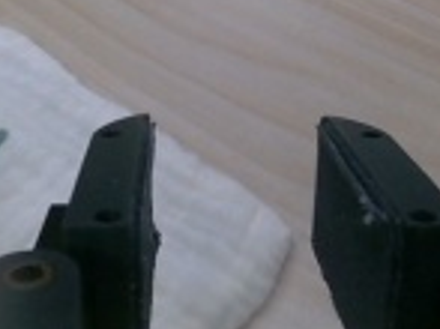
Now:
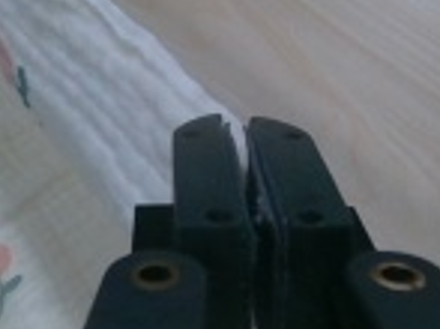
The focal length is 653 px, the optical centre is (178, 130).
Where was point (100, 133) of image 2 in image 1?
moved
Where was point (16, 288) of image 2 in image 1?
moved
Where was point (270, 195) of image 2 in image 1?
on the gripper
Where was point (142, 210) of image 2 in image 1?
on the gripper
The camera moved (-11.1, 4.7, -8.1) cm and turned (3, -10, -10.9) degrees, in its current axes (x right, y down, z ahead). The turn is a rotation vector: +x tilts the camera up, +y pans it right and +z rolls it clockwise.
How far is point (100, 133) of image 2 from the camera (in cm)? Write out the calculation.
Same point in image 1: it moved, so can't triangulate
Estimated depth ≈ 14.2 cm
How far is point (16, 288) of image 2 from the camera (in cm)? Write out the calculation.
Same point in image 1: it moved, so can't triangulate
Estimated depth ≈ 22.8 cm
